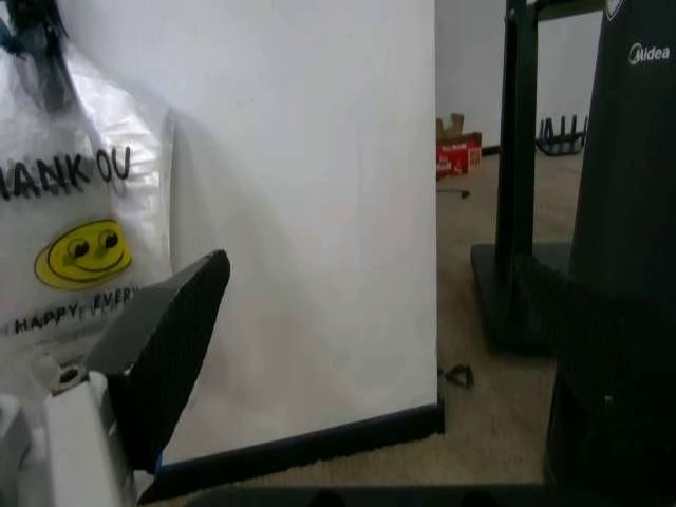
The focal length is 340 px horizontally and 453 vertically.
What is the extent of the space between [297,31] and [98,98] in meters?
0.255

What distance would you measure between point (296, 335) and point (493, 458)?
385 millimetres

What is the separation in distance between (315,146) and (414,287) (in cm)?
24.1

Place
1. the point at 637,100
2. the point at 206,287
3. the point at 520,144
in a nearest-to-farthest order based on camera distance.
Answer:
the point at 206,287
the point at 637,100
the point at 520,144

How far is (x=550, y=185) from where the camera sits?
194.9 centimetres

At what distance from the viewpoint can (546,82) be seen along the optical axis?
2.473 meters

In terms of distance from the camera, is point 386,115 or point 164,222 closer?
point 164,222

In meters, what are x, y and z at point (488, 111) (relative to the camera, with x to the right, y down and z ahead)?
(1.134, -0.807, 2.516)

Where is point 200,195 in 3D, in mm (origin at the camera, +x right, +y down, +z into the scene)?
(-195, -67, 496)

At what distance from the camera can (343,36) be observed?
0.473 metres

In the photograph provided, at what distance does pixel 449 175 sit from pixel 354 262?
1.965 meters

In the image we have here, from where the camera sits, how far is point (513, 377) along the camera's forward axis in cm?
75.4

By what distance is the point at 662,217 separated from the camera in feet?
1.099

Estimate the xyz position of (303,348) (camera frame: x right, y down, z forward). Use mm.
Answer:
(-52, 114, 578)

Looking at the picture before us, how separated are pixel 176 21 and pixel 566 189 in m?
2.031

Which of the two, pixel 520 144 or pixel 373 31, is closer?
pixel 373 31

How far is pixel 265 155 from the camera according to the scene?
496 mm

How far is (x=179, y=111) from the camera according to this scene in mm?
466

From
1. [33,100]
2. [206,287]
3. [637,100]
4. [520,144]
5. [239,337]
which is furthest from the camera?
[520,144]

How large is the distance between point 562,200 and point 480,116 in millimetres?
967

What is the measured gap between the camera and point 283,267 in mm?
539

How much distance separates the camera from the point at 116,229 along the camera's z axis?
473mm

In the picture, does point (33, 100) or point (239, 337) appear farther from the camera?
point (239, 337)
